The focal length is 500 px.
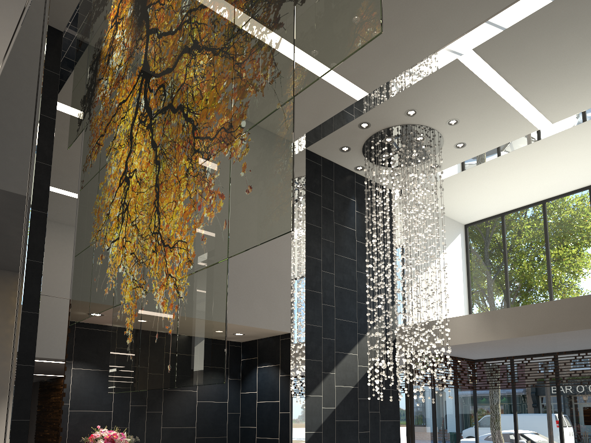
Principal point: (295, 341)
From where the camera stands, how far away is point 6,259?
1210 millimetres

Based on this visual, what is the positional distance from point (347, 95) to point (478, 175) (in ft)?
11.4

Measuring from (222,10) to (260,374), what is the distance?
19.5ft

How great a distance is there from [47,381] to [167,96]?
350 cm

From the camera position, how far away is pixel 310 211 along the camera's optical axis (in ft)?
26.8

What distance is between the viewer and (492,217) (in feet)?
35.9

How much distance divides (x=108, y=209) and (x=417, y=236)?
5.31 meters

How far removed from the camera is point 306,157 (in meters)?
8.23

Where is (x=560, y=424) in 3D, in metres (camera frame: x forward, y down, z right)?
(9.43, 1.58, 5.03)

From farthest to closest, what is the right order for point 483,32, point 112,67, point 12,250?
point 483,32 → point 112,67 → point 12,250

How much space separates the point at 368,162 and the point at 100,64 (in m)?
5.53

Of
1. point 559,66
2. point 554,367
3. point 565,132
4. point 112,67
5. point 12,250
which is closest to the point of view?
point 12,250

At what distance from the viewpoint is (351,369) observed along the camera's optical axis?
8372 millimetres

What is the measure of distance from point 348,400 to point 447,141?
4.49m

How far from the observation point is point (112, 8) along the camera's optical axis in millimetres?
3949

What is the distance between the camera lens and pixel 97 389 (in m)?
6.85

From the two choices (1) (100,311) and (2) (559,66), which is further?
(2) (559,66)

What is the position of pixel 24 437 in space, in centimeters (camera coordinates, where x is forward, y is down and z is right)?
(505, 98, -275)

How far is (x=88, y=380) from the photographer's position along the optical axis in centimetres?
678

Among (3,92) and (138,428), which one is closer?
(3,92)

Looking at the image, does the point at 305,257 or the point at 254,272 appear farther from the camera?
the point at 305,257

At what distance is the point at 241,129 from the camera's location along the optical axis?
89.8 inches

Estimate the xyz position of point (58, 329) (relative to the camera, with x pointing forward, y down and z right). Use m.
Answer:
(5.38, -0.13, -2.56)
